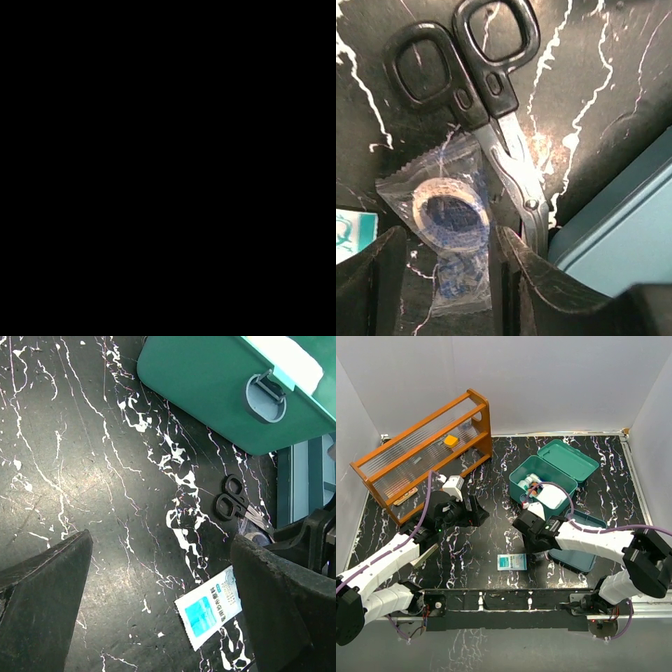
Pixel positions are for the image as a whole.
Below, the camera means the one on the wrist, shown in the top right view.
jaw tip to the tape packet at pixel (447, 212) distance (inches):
0.4
